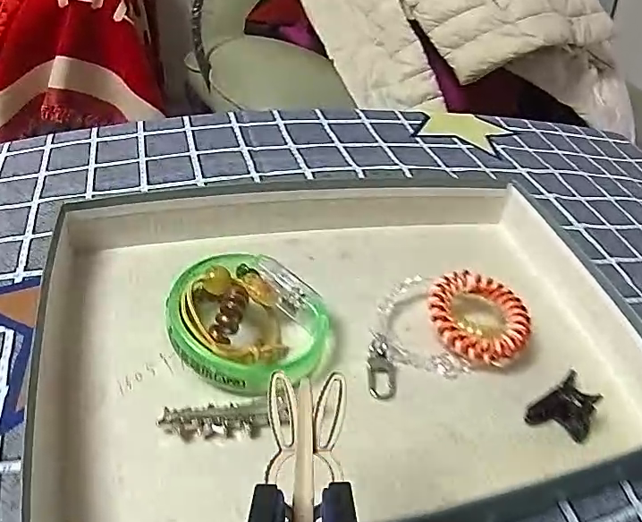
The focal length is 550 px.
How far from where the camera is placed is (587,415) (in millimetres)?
230

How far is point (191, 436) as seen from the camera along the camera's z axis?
213 mm

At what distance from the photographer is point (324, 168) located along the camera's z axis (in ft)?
1.361

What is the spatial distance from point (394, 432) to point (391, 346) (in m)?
0.051

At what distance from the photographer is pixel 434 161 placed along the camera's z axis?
453 millimetres

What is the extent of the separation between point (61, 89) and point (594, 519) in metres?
0.895

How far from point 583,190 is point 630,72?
1207 mm

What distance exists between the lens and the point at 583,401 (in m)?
0.231

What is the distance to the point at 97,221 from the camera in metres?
0.296

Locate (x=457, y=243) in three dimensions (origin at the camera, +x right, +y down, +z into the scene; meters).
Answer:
(0.088, -0.013, 0.352)

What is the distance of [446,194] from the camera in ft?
1.166

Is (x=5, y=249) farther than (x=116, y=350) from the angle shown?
Yes

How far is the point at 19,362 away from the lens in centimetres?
23.6

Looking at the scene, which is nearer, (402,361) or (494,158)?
(402,361)

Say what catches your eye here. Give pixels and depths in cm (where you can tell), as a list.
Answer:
- flat beige rabbit-ear hair clip (304, 436)
- silver hairpin (210, 420): 21.5 cm

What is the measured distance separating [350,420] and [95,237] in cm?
18.0

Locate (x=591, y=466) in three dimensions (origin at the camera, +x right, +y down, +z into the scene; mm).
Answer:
(105, 75, 183)

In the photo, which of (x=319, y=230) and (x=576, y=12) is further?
(x=576, y=12)
